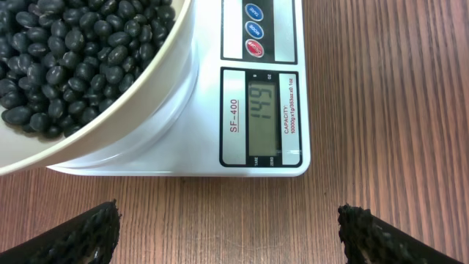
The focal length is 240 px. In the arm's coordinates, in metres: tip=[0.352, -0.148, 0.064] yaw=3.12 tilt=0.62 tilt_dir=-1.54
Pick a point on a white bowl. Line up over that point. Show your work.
White bowl: at (155, 81)
Where the gripper would land: (236, 196)
Gap right in the image ≈ -0.026 m
Gap up in the image ≈ 0.048 m
Image right, in the arm's axes = (cos(yaw), sin(yaw)) = (cos(3.12), sin(3.12)) = (-1.000, 0.022)
Image up, in the arm's axes = (-sin(yaw), cos(yaw)) = (-0.022, -1.000)
Move = gap right × image right + gap up × image up = -0.026 × (-1.000, 0.022) + 0.048 × (-0.022, -1.000) = (0.025, -0.049) m
Target = tip + move = (0.352, -0.148) + (0.025, -0.049) = (0.377, -0.197) m
Length of the move = √(0.025² + (-0.049)²) = 0.055 m
Lined up to begin with (within 0.02 m)? 0.055 ≥ 0.02, so no
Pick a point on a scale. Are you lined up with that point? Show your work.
Scale: at (227, 129)
Where the gripper would land: (236, 196)
Gap right in the image ≈ -0.006 m
Gap up in the image ≈ 0.045 m
Image right, in the arm's axes = (cos(yaw), sin(yaw)) = (cos(3.12), sin(3.12)) = (-1.000, 0.022)
Image up, in the arm's axes = (-sin(yaw), cos(yaw)) = (-0.022, -1.000)
Move = gap right × image right + gap up × image up = -0.006 × (-1.000, 0.022) + 0.045 × (-0.022, -1.000) = (0.005, -0.045) m
Target = tip + move = (0.352, -0.148) + (0.005, -0.045) = (0.357, -0.193) m
Length of the move = √(0.005² + (-0.045)²) = 0.045 m
Lined up (within 0.02 m)? 0.045 ≥ 0.02, so no
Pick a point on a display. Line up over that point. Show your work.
Display: at (261, 92)
Where the gripper would land: (236, 196)
Gap right in the image ≈ 0.016 m
Gap up in the image ≈ 0.072 m
Image right, in the arm's axes = (cos(yaw), sin(yaw)) = (cos(3.12), sin(3.12)) = (-1.000, 0.022)
Image up, in the arm's axes = (-sin(yaw), cos(yaw)) = (-0.022, -1.000)
Move = gap right × image right + gap up × image up = 0.016 × (-1.000, 0.022) + 0.072 × (-0.022, -1.000) = (-0.018, -0.072) m
Target = tip + move = (0.352, -0.148) + (-0.018, -0.072) = (0.334, -0.220) m
Length of the move = √((-0.018)² + (-0.072)²) = 0.074 m
Lined up to begin with (within 0.02 m)? 0.074 ≥ 0.02, so no
